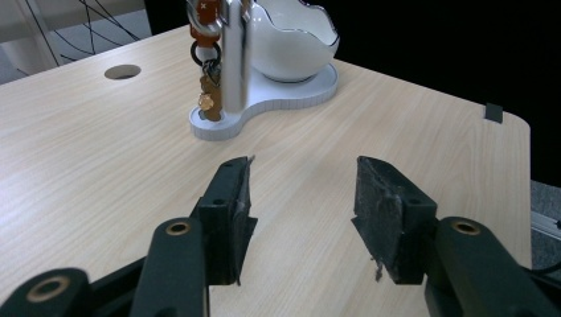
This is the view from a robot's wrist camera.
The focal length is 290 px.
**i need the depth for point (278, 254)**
21.9 cm.

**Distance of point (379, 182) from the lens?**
8.7 cm.

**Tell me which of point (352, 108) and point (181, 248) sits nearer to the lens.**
Point (181, 248).

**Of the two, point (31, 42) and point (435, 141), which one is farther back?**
Point (31, 42).

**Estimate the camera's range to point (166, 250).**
6.2 cm.

